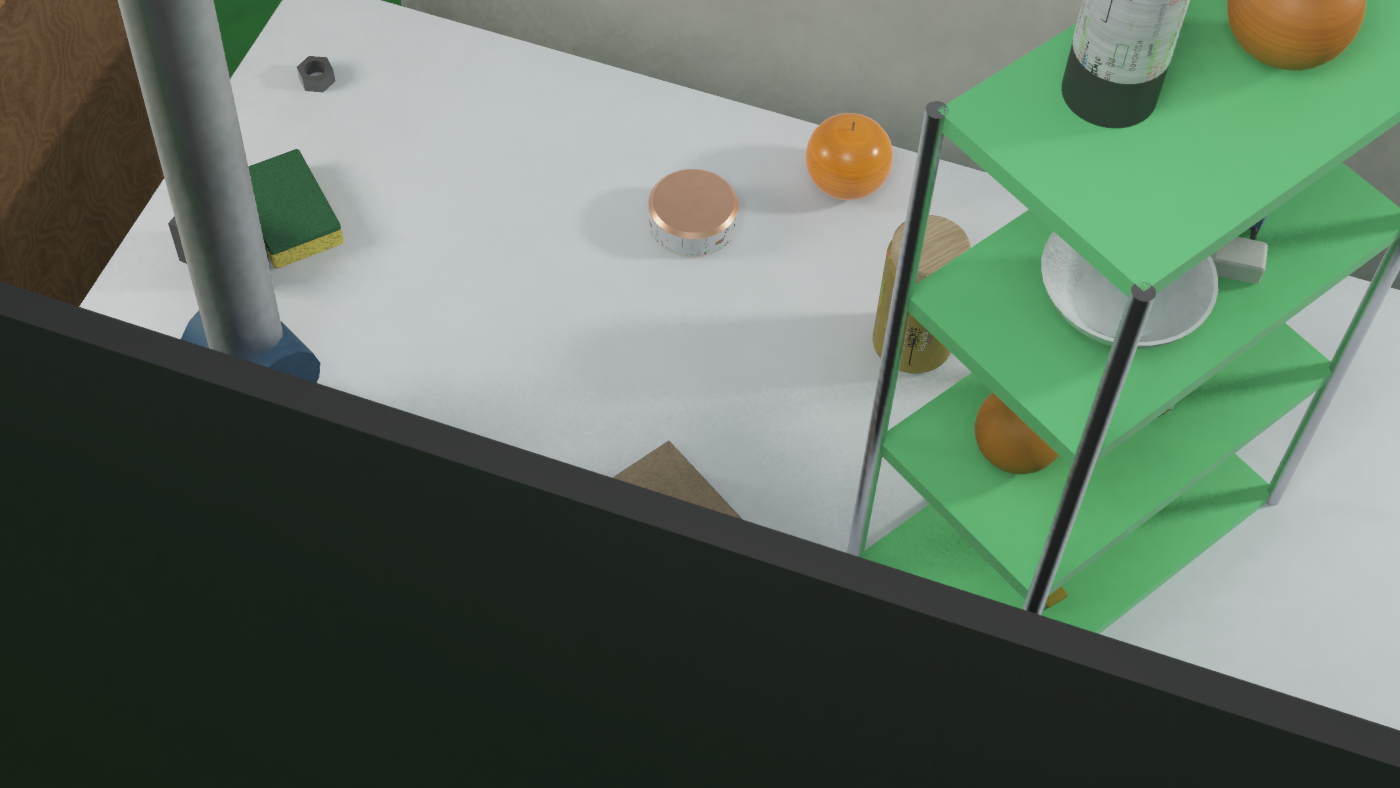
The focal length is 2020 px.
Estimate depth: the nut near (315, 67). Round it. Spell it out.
two hundred two centimetres
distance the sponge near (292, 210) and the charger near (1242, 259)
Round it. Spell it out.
ninety-one centimetres
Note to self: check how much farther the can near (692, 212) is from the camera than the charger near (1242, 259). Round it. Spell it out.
forty-nine centimetres
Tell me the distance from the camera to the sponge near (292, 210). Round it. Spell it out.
one hundred eighty-nine centimetres
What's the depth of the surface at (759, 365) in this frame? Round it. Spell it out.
one hundred eighty-four centimetres
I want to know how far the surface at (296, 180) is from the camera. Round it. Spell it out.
one hundred ninety-one centimetres
